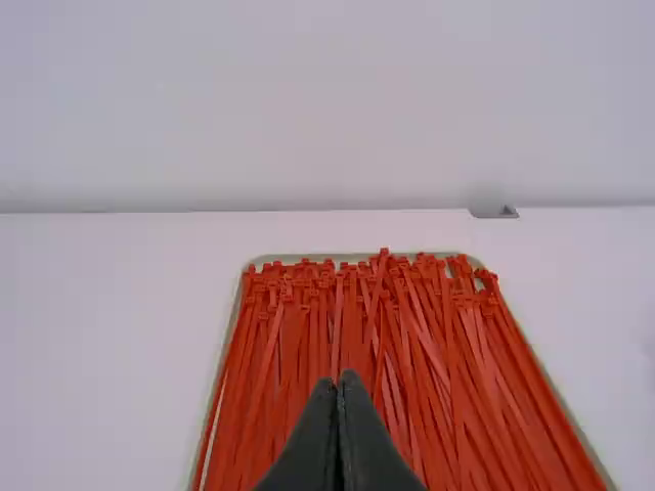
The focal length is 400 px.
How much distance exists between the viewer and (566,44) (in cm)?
49.1

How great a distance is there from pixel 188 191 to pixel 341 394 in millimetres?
541

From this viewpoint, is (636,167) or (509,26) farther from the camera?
(636,167)

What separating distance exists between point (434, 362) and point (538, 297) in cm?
16.8

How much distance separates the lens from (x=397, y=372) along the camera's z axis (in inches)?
12.24

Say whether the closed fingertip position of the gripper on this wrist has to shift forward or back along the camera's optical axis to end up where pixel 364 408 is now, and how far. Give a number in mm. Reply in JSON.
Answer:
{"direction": "back", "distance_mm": 21}

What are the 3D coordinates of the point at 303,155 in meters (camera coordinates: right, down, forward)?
(-0.045, -0.128, 0.549)

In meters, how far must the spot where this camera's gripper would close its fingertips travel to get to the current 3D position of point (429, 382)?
0.225

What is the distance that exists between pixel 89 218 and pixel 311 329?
0.380 metres

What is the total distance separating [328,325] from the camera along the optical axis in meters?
0.354

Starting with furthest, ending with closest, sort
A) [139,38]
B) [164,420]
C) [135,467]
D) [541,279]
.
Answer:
1. [139,38]
2. [541,279]
3. [164,420]
4. [135,467]

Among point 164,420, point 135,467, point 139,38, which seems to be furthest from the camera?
point 139,38

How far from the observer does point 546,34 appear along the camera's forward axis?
0.484 meters

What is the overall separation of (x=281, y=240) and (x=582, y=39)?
1.469 feet

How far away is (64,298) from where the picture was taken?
393mm

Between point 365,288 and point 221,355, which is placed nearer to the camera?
point 221,355

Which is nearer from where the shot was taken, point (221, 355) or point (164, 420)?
point (164, 420)

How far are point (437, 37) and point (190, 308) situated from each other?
0.421 meters

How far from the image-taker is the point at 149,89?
0.493 meters

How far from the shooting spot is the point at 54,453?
0.261 metres

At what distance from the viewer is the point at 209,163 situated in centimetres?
54.7

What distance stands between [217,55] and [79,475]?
0.440 metres

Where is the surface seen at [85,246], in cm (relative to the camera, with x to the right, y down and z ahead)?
(-30.0, -0.4, 47.3)

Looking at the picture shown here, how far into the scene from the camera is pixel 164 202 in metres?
0.573

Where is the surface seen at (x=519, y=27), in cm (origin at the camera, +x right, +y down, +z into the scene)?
(22.2, -26.9, 47.9)

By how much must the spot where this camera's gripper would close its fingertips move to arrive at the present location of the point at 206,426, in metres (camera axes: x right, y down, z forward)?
(-0.091, 0.089, 0.181)

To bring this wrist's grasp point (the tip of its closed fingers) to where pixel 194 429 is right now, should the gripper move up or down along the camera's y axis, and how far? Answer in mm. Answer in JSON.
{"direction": "down", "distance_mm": 90}
